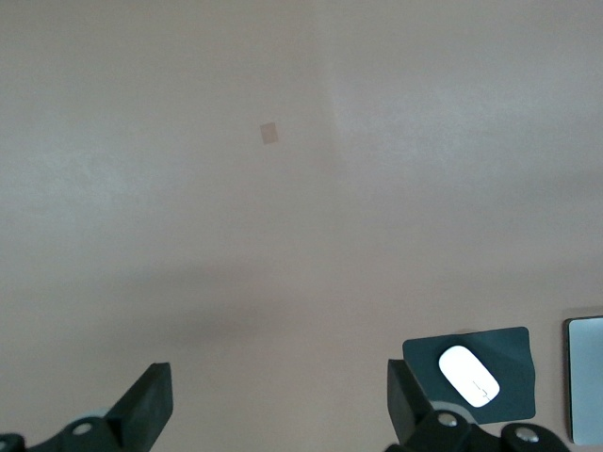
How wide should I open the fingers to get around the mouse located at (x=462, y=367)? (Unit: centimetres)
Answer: Approx. 5.9 cm
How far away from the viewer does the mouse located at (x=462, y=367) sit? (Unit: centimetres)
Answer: Approx. 58.0 cm
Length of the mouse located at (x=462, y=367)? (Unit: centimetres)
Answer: Approx. 11.0 cm
